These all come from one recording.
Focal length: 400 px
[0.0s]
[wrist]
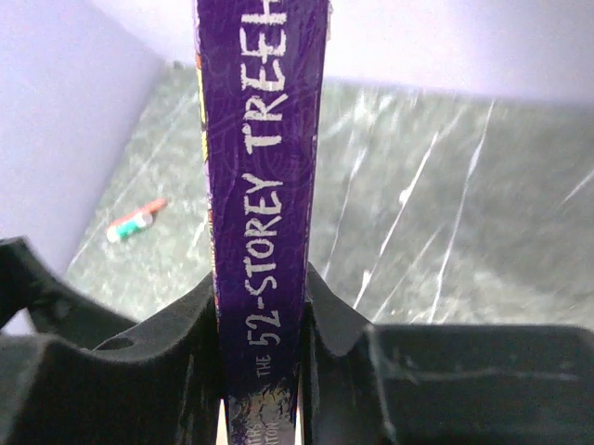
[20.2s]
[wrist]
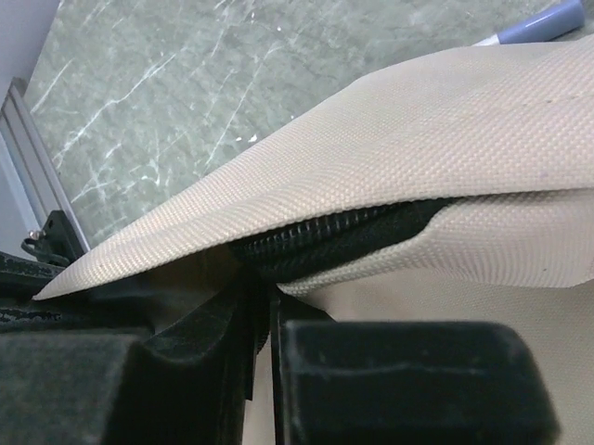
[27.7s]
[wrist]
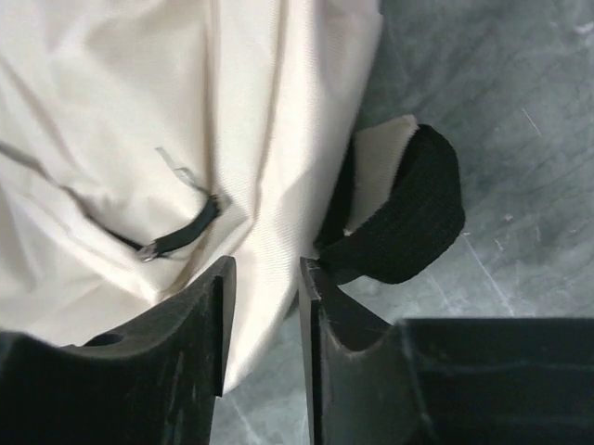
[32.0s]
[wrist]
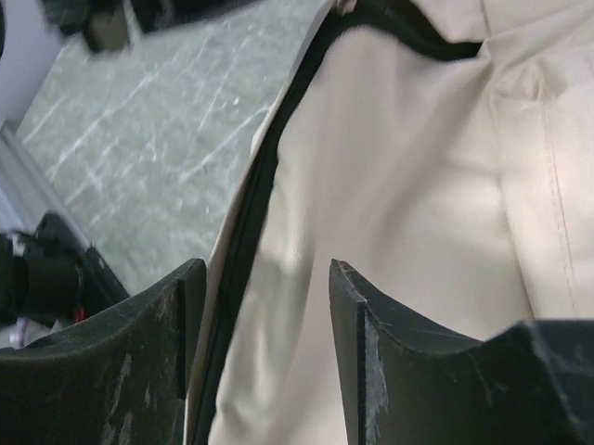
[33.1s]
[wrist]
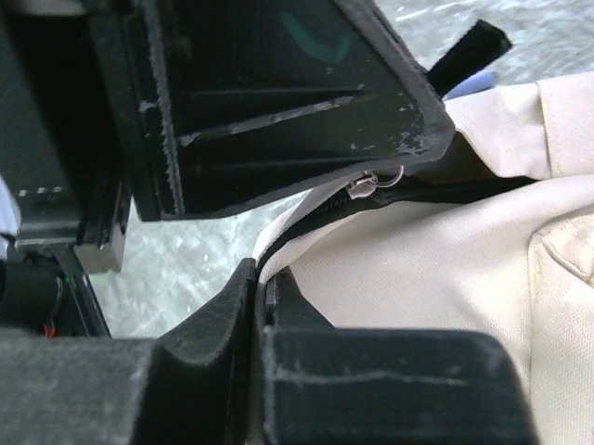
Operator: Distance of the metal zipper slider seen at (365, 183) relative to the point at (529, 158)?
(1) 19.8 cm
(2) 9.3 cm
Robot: (2)
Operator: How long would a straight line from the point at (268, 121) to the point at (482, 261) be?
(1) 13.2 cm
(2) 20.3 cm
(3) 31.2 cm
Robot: (1)
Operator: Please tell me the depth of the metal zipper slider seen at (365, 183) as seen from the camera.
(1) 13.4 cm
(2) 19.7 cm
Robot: (1)
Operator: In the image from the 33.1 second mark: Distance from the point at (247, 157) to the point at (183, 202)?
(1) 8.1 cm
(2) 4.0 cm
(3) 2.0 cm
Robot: (3)
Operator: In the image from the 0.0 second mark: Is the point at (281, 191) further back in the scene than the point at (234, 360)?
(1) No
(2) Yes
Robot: (1)
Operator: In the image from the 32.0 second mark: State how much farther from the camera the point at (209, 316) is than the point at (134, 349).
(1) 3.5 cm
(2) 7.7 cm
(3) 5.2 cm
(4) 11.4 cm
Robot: (2)
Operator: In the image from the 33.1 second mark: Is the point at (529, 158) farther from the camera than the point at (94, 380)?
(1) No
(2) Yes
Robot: (2)
